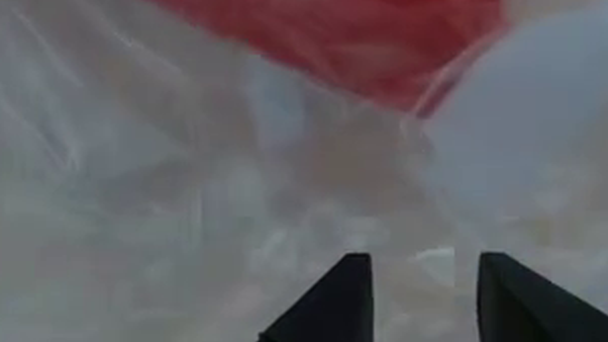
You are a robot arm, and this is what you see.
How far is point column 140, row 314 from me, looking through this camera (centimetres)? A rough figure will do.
Around 18 centimetres.

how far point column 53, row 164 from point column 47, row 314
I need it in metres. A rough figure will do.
Around 0.04 metres.

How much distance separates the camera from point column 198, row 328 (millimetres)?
Around 181 millimetres.

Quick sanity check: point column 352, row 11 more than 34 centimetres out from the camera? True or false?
False.

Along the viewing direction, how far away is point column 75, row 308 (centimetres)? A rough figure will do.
Around 18 centimetres.

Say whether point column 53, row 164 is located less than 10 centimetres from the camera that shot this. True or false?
False.

